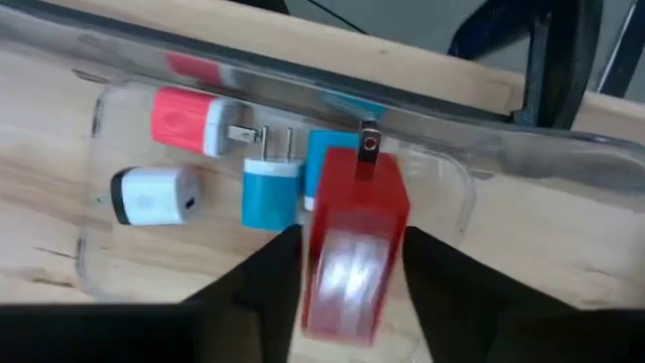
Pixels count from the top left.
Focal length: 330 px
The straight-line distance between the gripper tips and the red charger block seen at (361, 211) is 0.020 m.
